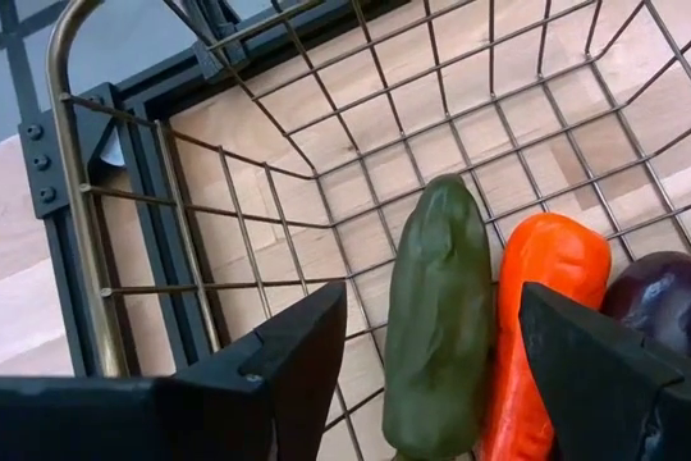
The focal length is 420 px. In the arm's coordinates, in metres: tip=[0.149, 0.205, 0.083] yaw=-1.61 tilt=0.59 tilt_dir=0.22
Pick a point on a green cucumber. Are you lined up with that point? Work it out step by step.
Green cucumber: at (435, 314)
Spot straight below the gripper: (442, 313)
Error right in the picture: about -0.002 m
Error up in the picture: about 0.000 m
Picture right, in the arm's axes = (cos(yaw), sin(yaw)) = (cos(-1.61), sin(-1.61)) = (-0.039, -0.999)
Picture up, in the arm's axes = (-sin(yaw), cos(yaw)) = (0.999, -0.039)
Move = error right * picture right + error up * picture up = -0.002 * (-0.039, -0.999) + 0.000 * (0.999, -0.039) = (0.000, 0.002) m
New position = tip + move = (0.149, 0.205) + (0.000, 0.002) = (0.149, 0.207) m
Distance to move = sqrt(0.000^2 + 0.002^2) = 0.002 m
Lined up (within 0.02 m)? 0.002 < 0.02, so yes
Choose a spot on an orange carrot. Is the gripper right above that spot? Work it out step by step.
Orange carrot: at (554, 254)
Spot straight below the gripper: (442, 313)
Error right in the picture: about 0.043 m
Error up in the picture: about 0.022 m
Picture right, in the arm's axes = (cos(yaw), sin(yaw)) = (cos(-1.61), sin(-1.61)) = (-0.039, -0.999)
Picture up, in the arm's axes = (-sin(yaw), cos(yaw)) = (0.999, -0.039)
Move = error right * picture right + error up * picture up = 0.043 * (-0.039, -0.999) + 0.022 * (0.999, -0.039) = (0.020, -0.044) m
New position = tip + move = (0.149, 0.205) + (0.020, -0.044) = (0.169, 0.161) m
Distance to move = sqrt(0.020^2 + (-0.044)^2) = 0.048 m
Lined up (within 0.02 m)? 0.048 >= 0.02, so no
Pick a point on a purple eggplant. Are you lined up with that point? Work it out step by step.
Purple eggplant: at (677, 304)
Spot straight below the gripper: (442, 313)
Error right in the picture: about 0.085 m
Error up in the picture: about 0.002 m
Picture right, in the arm's axes = (cos(yaw), sin(yaw)) = (cos(-1.61), sin(-1.61)) = (-0.039, -0.999)
Picture up, in the arm's axes = (-sin(yaw), cos(yaw)) = (0.999, -0.039)
Move = error right * picture right + error up * picture up = 0.085 * (-0.039, -0.999) + 0.002 * (0.999, -0.039) = (-0.001, -0.085) m
New position = tip + move = (0.149, 0.205) + (-0.001, -0.085) = (0.148, 0.120) m
Distance to move = sqrt((-0.001)^2 + (-0.085)^2) = 0.085 m
Lined up (within 0.02 m)? 0.085 >= 0.02, so no
